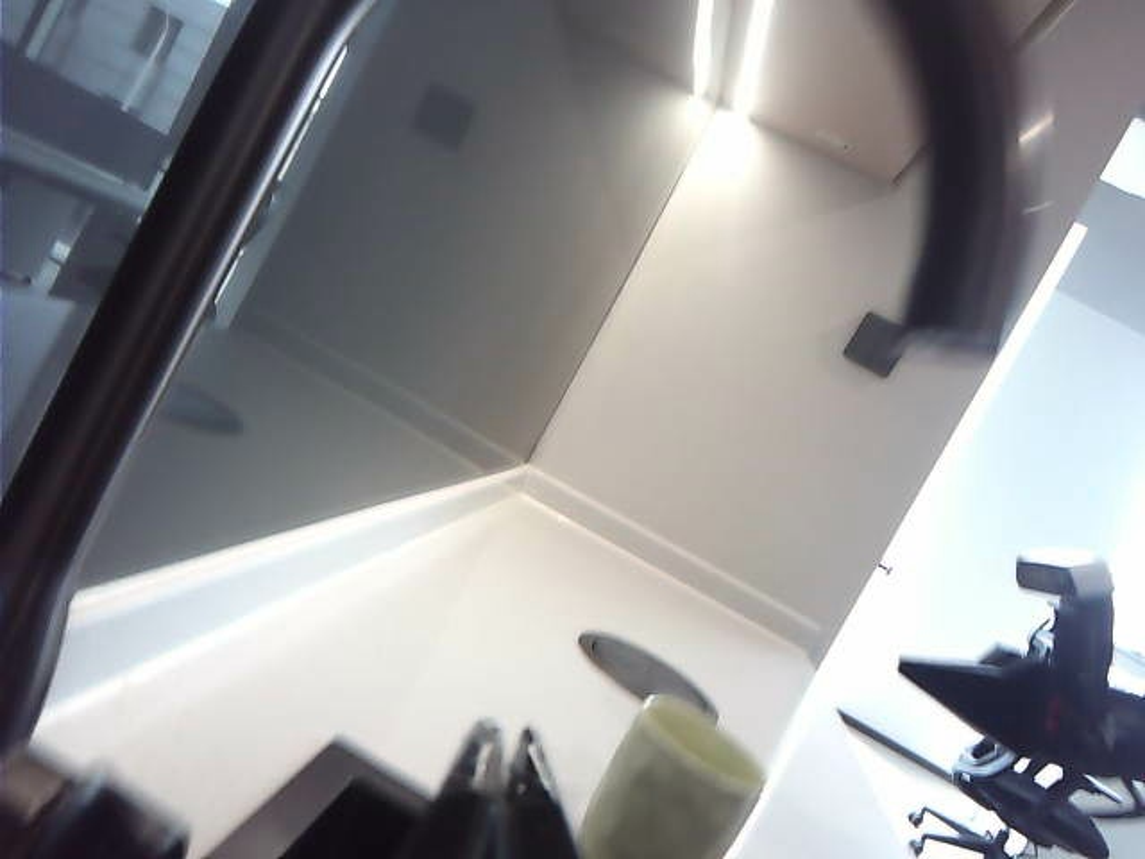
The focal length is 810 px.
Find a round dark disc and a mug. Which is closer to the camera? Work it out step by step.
Round dark disc: pixel (644, 671), depth ≈ 86.7 cm
Mug: pixel (671, 788), depth ≈ 46.8 cm
Compare the depths: 46.8 < 86.7
Closer: mug
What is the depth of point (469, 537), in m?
1.040
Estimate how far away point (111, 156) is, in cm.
29.2
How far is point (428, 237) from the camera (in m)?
0.613
